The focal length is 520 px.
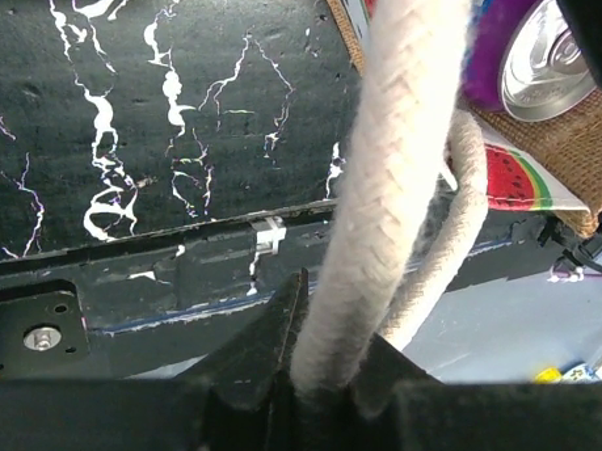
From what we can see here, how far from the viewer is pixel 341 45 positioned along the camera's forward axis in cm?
26.4

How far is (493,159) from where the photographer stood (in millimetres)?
170

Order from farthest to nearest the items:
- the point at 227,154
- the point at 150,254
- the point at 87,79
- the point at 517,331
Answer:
the point at 517,331 → the point at 150,254 → the point at 227,154 → the point at 87,79

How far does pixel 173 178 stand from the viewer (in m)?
0.279

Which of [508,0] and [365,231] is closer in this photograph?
[365,231]

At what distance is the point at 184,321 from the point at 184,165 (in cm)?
13.1

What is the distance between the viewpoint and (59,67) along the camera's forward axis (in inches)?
8.57

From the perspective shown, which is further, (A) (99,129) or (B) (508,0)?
(A) (99,129)

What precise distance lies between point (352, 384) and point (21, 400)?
4.8cm

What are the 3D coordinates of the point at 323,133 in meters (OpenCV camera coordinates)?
(0.013, -0.054, 0.298)

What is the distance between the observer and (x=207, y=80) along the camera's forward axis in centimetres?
24.8

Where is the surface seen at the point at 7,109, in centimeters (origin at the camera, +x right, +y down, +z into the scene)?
(-12.5, -4.9, 22.1)

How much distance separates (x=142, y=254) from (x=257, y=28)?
149mm

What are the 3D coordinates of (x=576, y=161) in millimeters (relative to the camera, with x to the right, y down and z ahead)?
(97, -22, 177)

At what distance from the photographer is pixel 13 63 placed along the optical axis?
21.0 cm

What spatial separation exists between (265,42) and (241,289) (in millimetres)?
181

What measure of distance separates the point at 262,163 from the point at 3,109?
0.424 feet

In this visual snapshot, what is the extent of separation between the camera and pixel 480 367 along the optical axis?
2.204 feet

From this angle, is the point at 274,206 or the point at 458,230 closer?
the point at 458,230

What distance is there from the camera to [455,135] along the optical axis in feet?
0.516

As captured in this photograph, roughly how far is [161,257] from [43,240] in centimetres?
6.8

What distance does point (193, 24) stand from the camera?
0.746 feet

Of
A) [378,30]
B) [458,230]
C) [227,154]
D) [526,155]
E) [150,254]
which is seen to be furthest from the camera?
[150,254]
